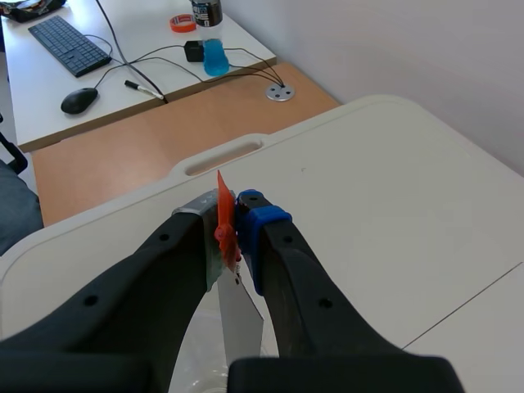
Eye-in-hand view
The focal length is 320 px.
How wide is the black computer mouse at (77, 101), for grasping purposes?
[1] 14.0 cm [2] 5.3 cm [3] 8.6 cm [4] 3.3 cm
[2]
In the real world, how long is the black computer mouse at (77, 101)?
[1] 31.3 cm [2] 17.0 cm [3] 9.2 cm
[3]
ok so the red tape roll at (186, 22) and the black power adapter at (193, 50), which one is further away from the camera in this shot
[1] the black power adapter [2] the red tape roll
[2]
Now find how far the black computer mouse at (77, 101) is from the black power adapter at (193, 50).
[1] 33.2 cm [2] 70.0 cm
[1]
